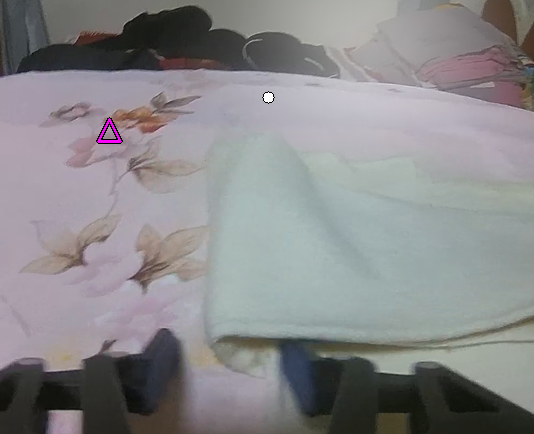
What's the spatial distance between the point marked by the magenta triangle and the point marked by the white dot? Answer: 156 mm.
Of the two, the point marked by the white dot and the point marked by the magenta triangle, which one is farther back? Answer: The point marked by the white dot.
